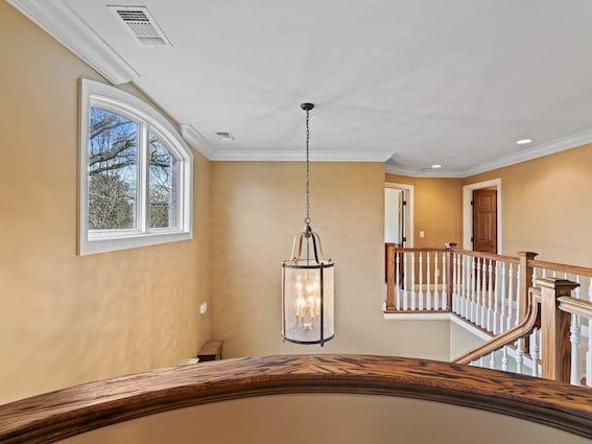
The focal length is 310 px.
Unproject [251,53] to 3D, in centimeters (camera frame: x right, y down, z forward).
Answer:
(-27, -102, 187)

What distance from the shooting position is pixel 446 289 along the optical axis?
14.8 ft

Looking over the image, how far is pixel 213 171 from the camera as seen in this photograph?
4.42m

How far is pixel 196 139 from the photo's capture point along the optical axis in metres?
3.62

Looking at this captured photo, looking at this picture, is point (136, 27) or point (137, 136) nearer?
point (136, 27)

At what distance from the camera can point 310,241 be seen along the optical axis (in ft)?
14.2

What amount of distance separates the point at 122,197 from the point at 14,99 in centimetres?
110

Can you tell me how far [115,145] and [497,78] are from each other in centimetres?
277

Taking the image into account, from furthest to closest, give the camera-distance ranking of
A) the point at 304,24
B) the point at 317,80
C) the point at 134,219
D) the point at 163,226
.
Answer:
the point at 163,226, the point at 134,219, the point at 317,80, the point at 304,24

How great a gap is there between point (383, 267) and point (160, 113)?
3.35m

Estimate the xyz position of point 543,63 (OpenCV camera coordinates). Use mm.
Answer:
(1558, -998, 1882)

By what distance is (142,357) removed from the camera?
8.38ft

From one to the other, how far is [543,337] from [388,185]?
4157 millimetres

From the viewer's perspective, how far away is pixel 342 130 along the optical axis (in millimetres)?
3323

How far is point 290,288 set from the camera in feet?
7.95

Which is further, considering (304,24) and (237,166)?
(237,166)

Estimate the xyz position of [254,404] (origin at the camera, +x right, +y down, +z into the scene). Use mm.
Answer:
(-110, 487, 823)

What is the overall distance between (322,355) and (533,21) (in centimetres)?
190

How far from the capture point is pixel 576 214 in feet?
11.4

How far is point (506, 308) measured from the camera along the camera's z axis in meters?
3.94

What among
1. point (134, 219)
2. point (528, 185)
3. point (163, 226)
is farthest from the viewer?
point (528, 185)

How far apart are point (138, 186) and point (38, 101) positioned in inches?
45.8
